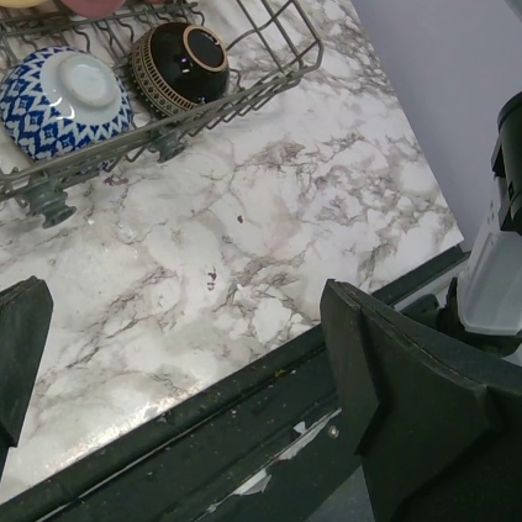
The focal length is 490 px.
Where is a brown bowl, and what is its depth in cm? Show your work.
Location: (180, 67)
Opposite edges: (134, 81), (224, 50)
Size in the image = √((224 - 134)² + (81 - 50)²) = 95 px
True size ≈ 9.8 cm
Depth = focal length · true size / size in the image = 490 · 9.8 / 95 = 50.5 cm
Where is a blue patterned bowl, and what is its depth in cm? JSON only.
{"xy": [64, 100], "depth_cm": 38.1}
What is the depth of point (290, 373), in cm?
50.3
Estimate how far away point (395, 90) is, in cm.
85.0
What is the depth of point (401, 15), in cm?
82.1
